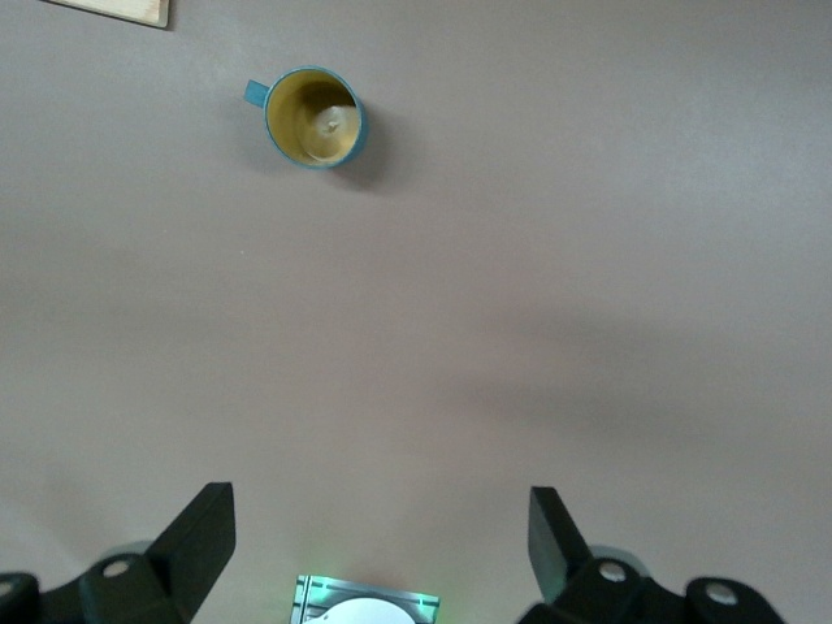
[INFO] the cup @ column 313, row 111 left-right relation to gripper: left
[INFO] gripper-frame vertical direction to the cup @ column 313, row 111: up
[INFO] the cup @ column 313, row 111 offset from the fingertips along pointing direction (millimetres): 369
